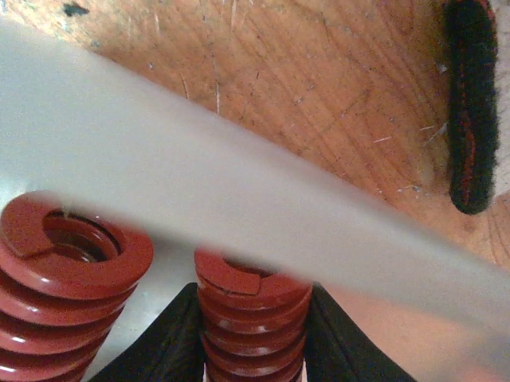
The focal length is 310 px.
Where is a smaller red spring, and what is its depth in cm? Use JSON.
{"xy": [253, 308], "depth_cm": 7.0}
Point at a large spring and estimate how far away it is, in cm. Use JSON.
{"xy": [72, 268], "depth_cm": 5.5}
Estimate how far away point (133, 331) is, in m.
0.100
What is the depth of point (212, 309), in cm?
7.2
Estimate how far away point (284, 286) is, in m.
0.071
